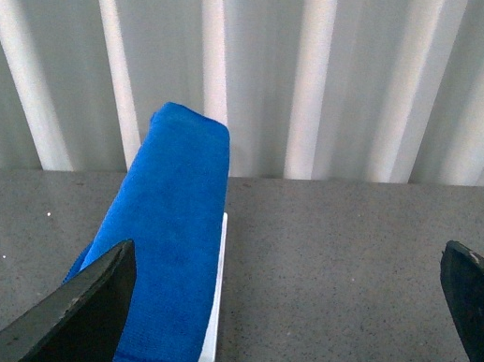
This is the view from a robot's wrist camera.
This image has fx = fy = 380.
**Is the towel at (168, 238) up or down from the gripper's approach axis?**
Move the gripper down.

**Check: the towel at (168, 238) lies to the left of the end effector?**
Yes.

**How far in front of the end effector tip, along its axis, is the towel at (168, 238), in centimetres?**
Estimated 16.7 centimetres.

